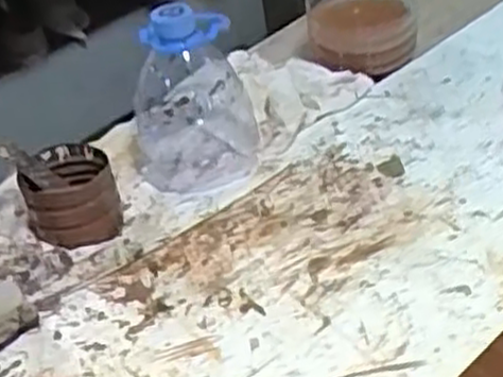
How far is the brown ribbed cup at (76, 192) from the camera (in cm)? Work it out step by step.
Edges: (57, 144), (83, 246)
Physical span ~ 7.8 cm
Span in pixels = sqrt((83 - 57)**2 + (246 - 144)**2) = 105 px
Focal length ~ 820 px
Depth = focal length * physical span / span in pixels = 820 * 7.8 / 105 = 60.9 cm
